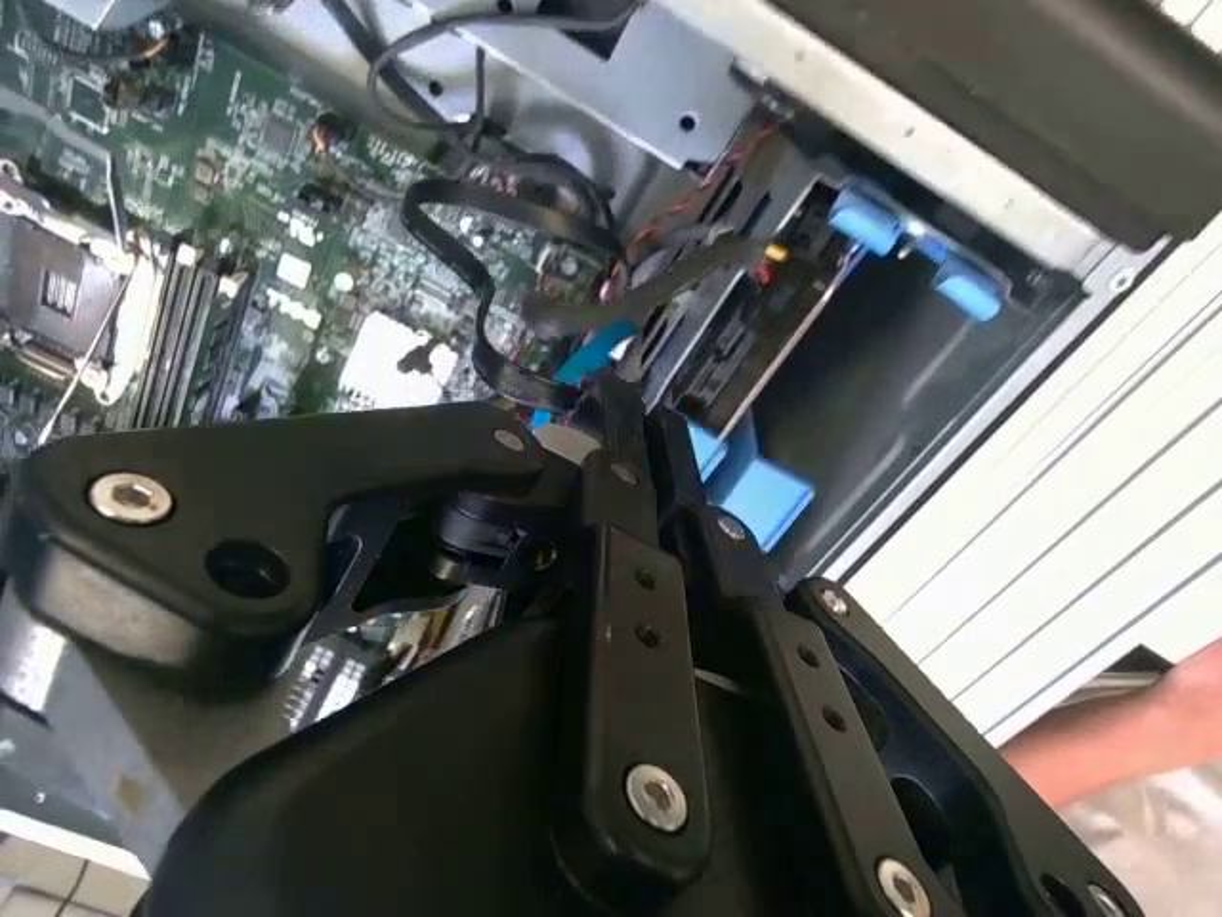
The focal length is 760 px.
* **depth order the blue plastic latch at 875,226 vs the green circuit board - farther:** the green circuit board
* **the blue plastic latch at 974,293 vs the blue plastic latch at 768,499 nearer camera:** the blue plastic latch at 974,293
